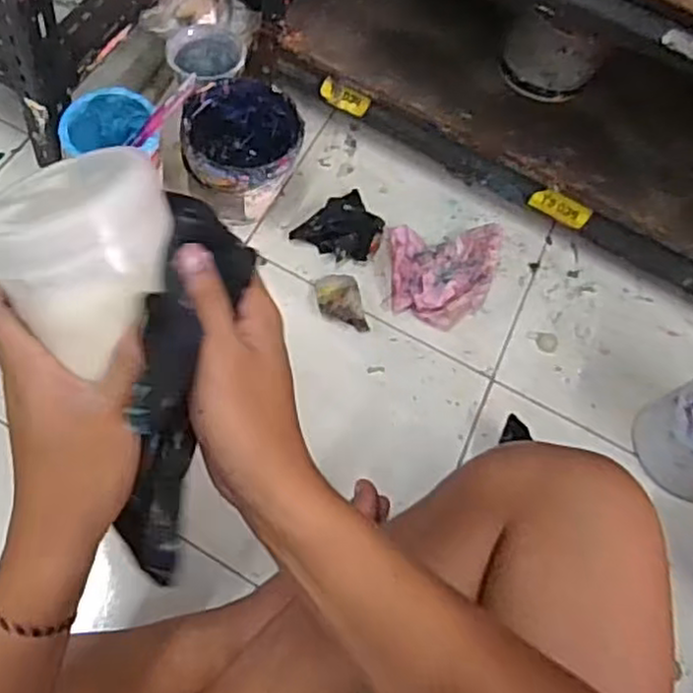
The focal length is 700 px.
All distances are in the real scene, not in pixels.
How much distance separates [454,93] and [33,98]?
0.513 m

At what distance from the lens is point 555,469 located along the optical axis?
53.7cm

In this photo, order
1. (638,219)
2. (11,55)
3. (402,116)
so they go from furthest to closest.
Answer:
(402,116), (638,219), (11,55)

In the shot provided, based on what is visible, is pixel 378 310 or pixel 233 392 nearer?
pixel 233 392

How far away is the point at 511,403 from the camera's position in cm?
78.5

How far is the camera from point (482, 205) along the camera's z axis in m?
0.881

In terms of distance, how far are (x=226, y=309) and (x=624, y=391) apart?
607 mm

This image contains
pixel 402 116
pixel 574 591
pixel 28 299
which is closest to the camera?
pixel 28 299

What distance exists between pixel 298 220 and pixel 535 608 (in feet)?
1.581

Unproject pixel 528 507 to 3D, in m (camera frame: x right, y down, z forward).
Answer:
(0.117, 0.104, 0.522)

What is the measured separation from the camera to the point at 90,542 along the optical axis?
31.1 centimetres

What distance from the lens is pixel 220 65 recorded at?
80.2cm

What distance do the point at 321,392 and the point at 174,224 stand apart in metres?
0.423

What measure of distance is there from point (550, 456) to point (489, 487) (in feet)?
0.158

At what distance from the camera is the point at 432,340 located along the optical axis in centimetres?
79.9

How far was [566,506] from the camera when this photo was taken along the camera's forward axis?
1.690 ft

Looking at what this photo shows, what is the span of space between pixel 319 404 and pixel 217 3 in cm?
51.1

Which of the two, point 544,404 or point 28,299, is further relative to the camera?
point 544,404

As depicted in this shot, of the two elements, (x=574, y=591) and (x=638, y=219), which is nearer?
(x=574, y=591)

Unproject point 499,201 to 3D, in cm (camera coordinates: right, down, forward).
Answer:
(18.0, -17.9, 87.7)

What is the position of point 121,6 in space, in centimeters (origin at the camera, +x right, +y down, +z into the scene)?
(-24.8, -38.0, 71.2)

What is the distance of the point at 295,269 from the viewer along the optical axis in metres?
0.795

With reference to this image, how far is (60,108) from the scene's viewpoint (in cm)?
66.7
